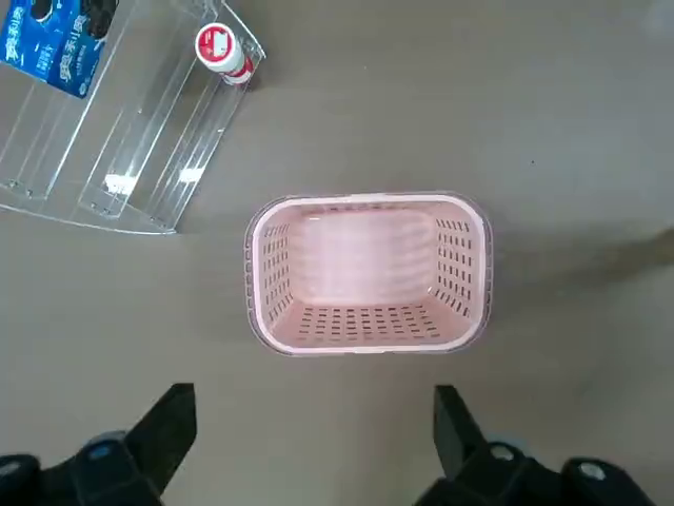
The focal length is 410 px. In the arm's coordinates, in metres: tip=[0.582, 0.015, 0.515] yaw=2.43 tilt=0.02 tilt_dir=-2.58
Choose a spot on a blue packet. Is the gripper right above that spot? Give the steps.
Blue packet: at (53, 39)
Going straight down, the gripper lands at: (337, 256)
Gap right in the picture ≈ -0.262 m
Gap up in the picture ≈ 0.234 m
Picture right, in the arm's axes = (cos(yaw), sin(yaw)) = (cos(2.43), sin(2.43)) = (-0.757, 0.653)
Picture up, in the arm's axes = (-sin(yaw), cos(yaw)) = (-0.653, -0.757)
Move = gap right · picture right + gap up · picture up = -0.262 · (-0.757, 0.653) + 0.234 · (-0.653, -0.757) = (0.046, -0.348) m
New position = tip + move = (0.582, 0.015) + (0.046, -0.348) = (0.628, -0.333) m
Distance to move = √(0.046² + (-0.348)²) = 0.351 m
Lined up (within 0.02 m)? 0.351 ≥ 0.02, so no
